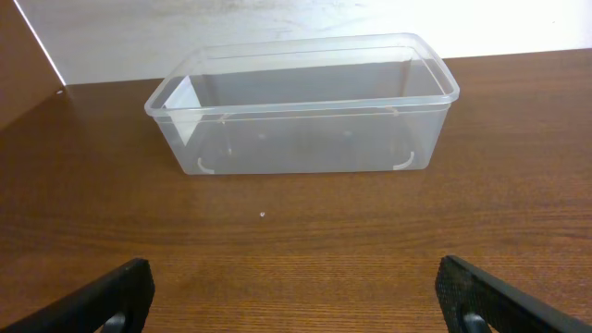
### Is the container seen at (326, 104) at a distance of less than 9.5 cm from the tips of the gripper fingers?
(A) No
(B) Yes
A

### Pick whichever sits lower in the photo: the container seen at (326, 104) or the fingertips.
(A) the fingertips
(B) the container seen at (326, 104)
A

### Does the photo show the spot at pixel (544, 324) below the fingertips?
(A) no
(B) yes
B

